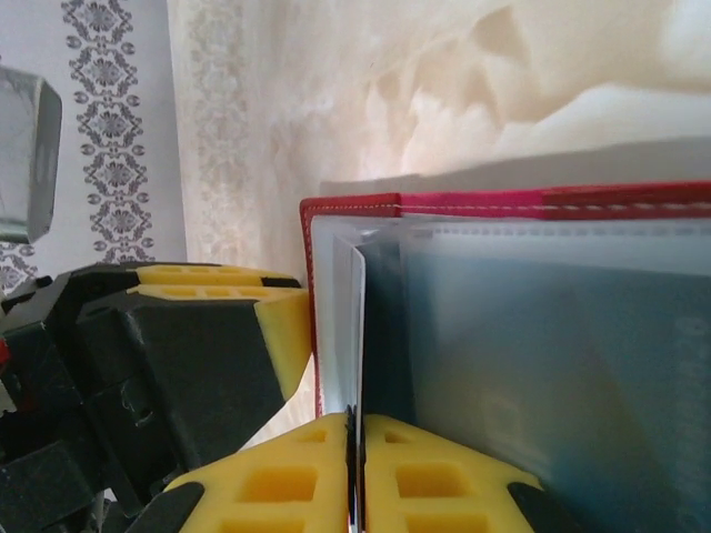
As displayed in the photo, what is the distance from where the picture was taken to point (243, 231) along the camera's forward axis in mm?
266

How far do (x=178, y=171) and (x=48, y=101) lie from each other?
1.613 ft

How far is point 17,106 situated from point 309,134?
0.086m

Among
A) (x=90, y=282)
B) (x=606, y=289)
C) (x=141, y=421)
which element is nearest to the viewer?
(x=606, y=289)

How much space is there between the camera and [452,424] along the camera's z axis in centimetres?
9.6

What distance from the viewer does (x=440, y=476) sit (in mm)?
70

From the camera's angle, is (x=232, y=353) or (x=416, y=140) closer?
(x=416, y=140)

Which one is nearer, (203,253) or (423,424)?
(423,424)

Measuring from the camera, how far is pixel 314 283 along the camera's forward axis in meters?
0.149

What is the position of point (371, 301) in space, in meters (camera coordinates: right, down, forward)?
(0.004, 0.008, 0.117)

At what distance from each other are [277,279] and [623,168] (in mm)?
137

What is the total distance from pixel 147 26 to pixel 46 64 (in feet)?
0.399

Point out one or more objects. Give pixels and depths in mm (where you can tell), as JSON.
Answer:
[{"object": "red wallet", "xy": [478, 203], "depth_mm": 85}, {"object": "thin credit card", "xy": [358, 322]}]

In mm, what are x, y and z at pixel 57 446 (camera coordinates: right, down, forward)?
(-68, 40, 99)

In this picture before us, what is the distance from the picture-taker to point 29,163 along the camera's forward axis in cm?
10.8

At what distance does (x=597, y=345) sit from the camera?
0.064 metres

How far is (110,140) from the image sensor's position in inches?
20.96

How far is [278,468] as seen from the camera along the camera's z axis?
7.0 centimetres
